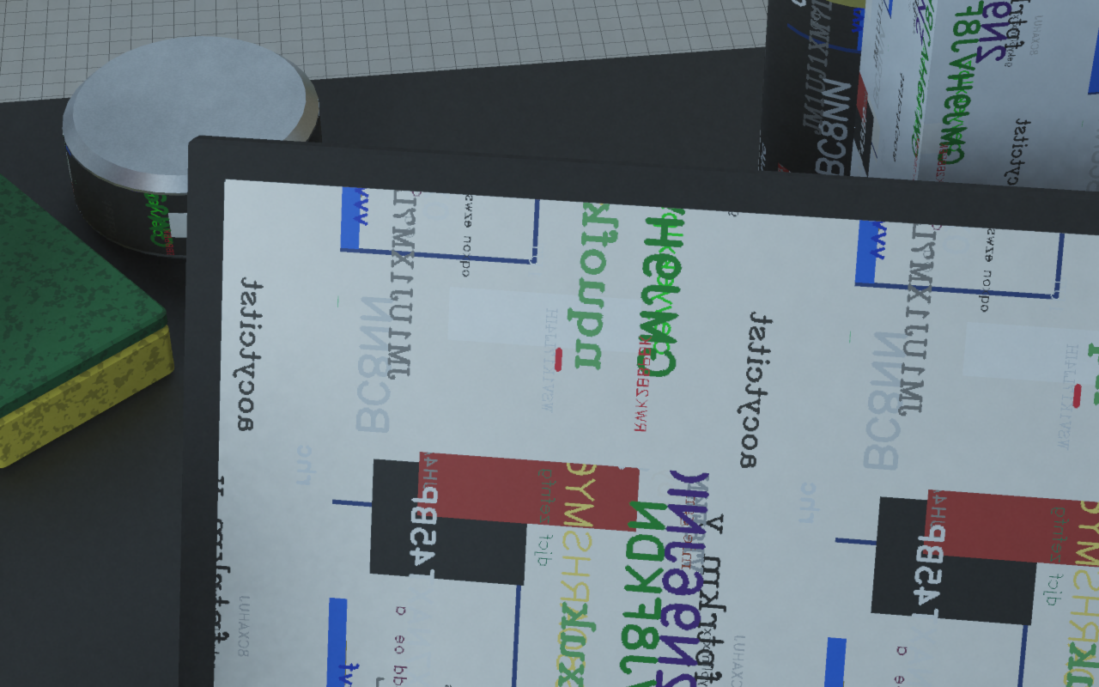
depth of the can at (157, 121)

approx. 82.4 cm

depth of the spot at (948, 74)

approx. 62.1 cm

depth of the spot at (329, 647)

approx. 60.9 cm

depth of the spot at (843, 158)

approx. 76.9 cm

depth of the spot at (485, 171)

approx. 58.1 cm

